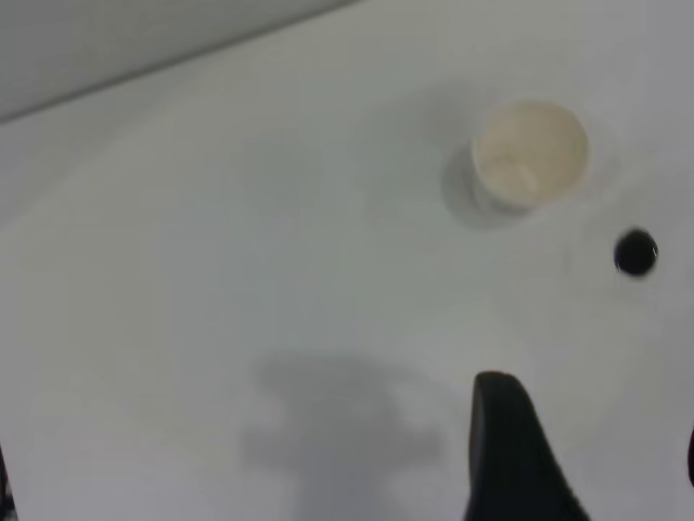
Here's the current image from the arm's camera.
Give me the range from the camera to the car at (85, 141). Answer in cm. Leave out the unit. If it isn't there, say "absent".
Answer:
absent
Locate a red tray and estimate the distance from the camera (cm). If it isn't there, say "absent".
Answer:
absent
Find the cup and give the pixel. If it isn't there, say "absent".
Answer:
(529, 154)
